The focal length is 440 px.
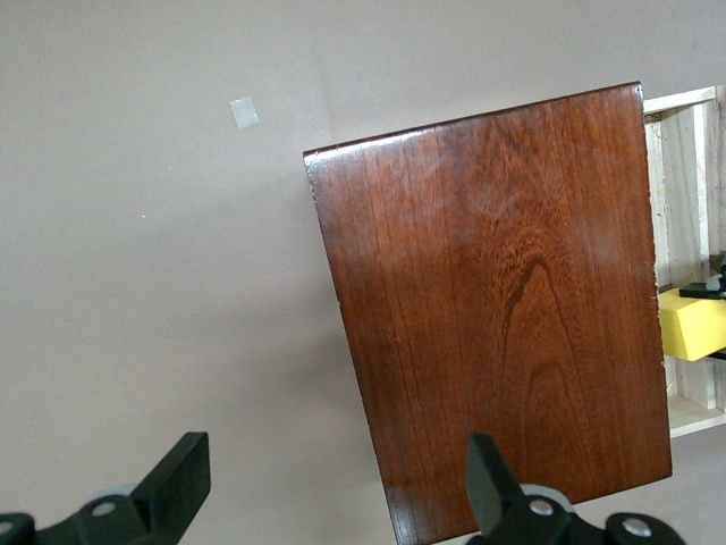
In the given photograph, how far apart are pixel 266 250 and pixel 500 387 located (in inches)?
12.14

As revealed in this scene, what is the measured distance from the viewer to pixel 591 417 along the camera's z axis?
1.225 feet

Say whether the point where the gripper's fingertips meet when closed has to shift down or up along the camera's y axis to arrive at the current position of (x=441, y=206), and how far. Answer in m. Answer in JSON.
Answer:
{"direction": "up", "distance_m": 0.115}

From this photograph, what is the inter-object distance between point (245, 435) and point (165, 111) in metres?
0.402

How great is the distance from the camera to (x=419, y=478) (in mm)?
367

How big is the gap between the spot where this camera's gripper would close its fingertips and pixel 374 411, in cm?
19.3

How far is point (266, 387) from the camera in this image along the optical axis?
1.827 feet

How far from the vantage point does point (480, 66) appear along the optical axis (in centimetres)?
50.9

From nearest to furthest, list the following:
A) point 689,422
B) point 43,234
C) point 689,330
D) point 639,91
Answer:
1. point 639,91
2. point 689,330
3. point 689,422
4. point 43,234

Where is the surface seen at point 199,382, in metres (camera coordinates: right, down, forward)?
(-0.209, 0.130, 0.547)

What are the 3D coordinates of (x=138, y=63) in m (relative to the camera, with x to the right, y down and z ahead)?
(-0.247, -0.232, 0.472)

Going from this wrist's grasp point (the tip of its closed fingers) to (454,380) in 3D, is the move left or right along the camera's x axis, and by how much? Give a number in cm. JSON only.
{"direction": "right", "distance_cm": 8.1}

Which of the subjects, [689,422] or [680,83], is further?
[680,83]

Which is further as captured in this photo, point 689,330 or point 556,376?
point 689,330

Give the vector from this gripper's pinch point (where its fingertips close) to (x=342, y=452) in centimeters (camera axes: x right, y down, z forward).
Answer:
(-2.2, 17.1, 42.0)

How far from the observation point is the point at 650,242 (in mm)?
349

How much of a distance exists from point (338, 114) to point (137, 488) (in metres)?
0.458

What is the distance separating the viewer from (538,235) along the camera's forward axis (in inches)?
13.31

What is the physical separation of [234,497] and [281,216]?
1.241 feet

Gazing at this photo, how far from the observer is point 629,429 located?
0.380 m

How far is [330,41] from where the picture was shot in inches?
19.21

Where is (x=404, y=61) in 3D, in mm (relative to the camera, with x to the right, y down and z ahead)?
(43, -246, 500)

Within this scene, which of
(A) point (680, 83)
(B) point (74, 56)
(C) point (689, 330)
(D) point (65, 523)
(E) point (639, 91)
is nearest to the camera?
(D) point (65, 523)

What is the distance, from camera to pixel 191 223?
0.510 m

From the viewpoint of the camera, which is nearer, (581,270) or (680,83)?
(581,270)

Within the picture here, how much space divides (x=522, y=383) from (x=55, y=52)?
22.49 inches

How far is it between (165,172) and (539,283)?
0.414 m
